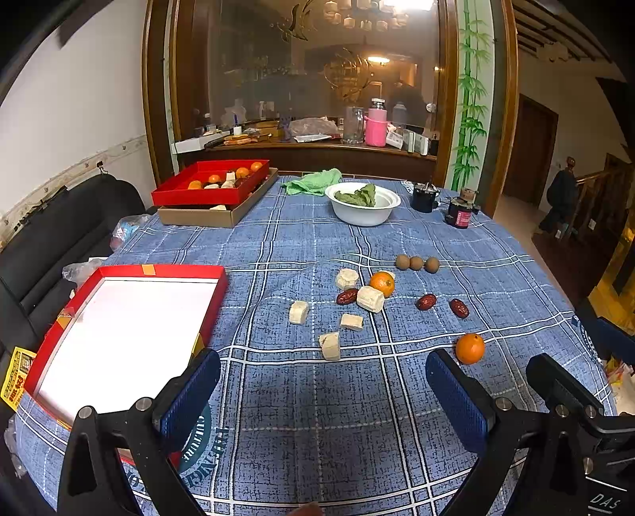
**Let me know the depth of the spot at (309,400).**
~203 mm

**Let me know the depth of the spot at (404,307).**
~296 mm

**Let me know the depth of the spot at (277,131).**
~911 mm

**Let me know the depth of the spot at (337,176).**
~640 mm

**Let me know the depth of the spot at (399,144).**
~784 mm

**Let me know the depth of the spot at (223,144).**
~901 mm

